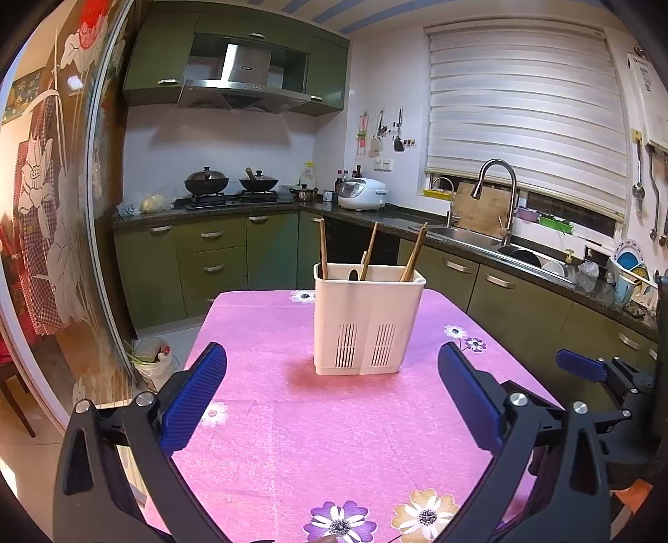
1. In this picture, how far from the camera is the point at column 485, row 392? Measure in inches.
2.8 in from the camera.
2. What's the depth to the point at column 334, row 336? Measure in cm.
Looks like 33.3 cm.
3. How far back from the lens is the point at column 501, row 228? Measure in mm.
It's roughly 1078 mm from the lens.
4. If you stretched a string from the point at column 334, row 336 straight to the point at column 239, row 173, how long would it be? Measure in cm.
About 198.7 cm, straight-line.
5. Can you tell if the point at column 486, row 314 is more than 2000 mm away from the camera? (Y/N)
N
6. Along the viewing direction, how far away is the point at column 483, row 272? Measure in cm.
84.9 cm from the camera.
